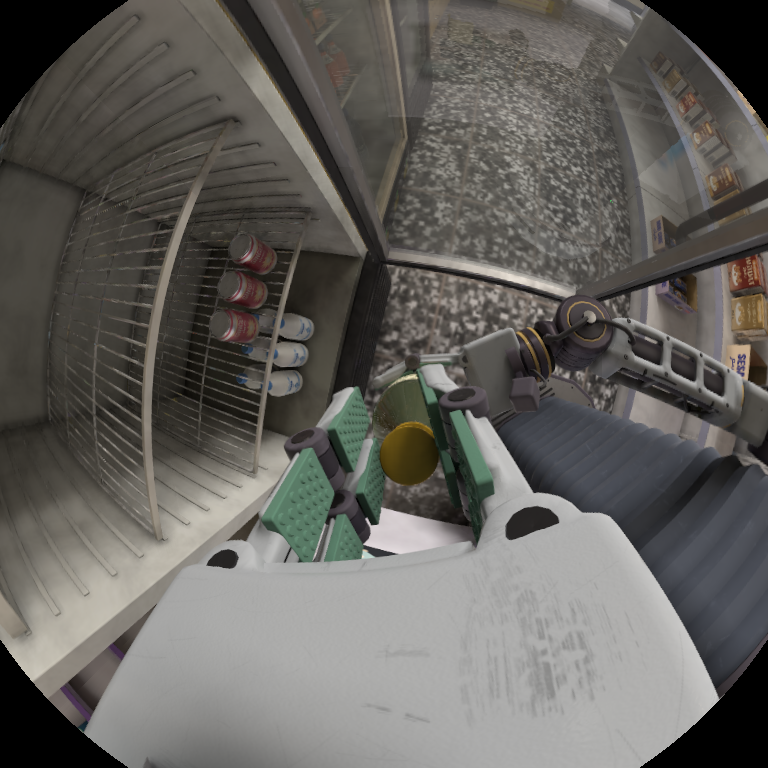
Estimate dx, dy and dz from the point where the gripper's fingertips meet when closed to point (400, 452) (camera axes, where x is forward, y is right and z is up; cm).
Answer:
(1.1, 0.1, -0.9)

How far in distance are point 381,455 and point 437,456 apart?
2.8cm

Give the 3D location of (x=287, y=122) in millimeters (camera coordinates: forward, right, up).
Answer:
(263, -143, 386)

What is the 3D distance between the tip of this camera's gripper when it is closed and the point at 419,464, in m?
0.019

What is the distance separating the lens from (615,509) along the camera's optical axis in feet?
0.925

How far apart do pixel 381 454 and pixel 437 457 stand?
29mm

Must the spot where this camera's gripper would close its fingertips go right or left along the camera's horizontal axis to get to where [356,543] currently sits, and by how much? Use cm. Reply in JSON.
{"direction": "left", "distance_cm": 1.8}

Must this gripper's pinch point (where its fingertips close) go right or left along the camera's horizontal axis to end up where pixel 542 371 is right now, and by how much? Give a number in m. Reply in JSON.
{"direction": "right", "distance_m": 0.159}

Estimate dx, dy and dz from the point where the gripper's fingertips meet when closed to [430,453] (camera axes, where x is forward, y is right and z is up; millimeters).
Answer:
(8, 15, -9)

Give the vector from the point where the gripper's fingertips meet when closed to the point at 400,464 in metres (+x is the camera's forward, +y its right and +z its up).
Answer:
(0.009, 0.001, -0.015)

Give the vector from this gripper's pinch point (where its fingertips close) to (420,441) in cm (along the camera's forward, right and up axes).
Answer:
(1.0, 1.1, -0.4)

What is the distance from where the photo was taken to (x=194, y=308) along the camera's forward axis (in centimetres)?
92.3

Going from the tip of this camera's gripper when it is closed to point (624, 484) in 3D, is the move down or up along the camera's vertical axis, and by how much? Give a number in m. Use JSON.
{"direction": "down", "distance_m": 0.139}

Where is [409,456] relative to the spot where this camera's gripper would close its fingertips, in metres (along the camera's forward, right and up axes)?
(0.009, 0.005, -0.011)

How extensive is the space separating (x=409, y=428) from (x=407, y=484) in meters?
0.029

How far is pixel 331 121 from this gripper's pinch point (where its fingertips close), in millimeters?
387

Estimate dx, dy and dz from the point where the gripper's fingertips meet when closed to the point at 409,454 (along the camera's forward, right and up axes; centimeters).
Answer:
(1.0, 0.5, -1.0)

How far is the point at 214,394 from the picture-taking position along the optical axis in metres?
0.948

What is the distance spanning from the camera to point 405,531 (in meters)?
1.005

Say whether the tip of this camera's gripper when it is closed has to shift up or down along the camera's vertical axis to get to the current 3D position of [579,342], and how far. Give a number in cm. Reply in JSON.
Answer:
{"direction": "up", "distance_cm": 6.8}
